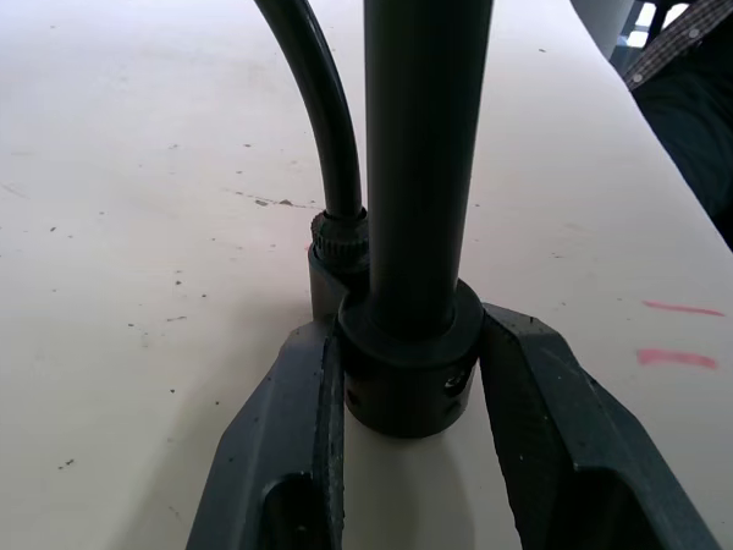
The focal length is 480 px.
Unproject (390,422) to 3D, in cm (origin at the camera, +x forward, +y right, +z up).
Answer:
(9.3, 0.5, -2.8)

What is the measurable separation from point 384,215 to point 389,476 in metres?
0.06

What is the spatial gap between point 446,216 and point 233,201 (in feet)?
0.34

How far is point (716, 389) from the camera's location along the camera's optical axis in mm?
116

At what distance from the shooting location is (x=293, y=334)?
84 mm

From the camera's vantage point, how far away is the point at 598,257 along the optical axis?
0.15 metres

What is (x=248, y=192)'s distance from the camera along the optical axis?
158 mm

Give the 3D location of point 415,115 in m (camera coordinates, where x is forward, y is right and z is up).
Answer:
(0.061, 0.006, 0.020)

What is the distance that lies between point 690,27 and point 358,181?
957mm

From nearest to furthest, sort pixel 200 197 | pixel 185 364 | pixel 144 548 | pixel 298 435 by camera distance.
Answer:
1. pixel 298 435
2. pixel 144 548
3. pixel 185 364
4. pixel 200 197

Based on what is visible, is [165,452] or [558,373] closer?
[558,373]

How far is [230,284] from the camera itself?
129 mm

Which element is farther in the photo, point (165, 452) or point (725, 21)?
point (725, 21)

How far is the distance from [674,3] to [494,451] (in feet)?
3.22

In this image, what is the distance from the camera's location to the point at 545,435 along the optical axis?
0.06 meters

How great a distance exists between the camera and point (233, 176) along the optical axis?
0.16m

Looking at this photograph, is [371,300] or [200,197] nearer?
[371,300]

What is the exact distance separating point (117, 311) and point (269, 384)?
0.228 ft

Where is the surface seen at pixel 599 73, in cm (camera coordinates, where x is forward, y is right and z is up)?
(25.3, 12.3, 10.6)

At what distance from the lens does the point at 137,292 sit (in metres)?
0.12

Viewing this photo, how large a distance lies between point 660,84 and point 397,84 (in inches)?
35.24

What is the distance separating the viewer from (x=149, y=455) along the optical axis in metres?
0.10

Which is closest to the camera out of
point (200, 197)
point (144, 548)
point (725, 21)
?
point (144, 548)
